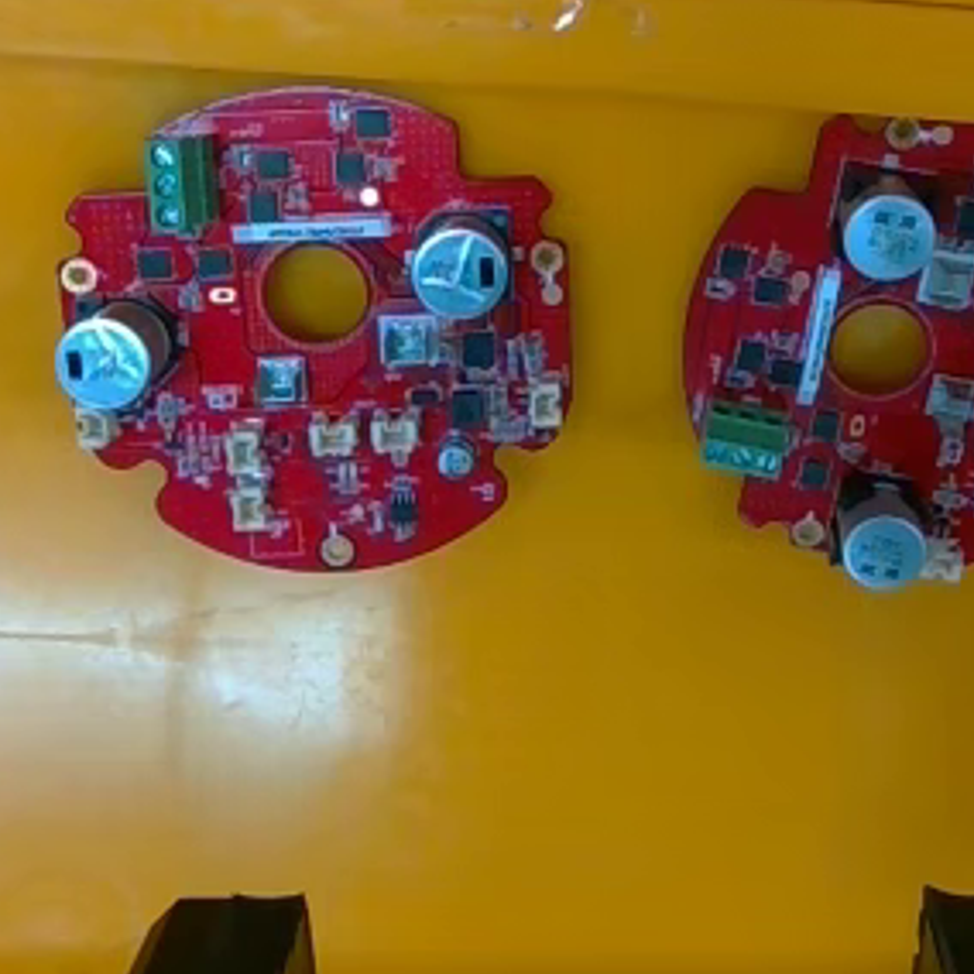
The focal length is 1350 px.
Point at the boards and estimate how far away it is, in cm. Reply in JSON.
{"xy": [310, 327], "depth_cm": 25.2}
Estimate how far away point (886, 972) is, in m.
0.333
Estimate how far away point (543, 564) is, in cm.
28.0
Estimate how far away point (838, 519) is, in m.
0.268
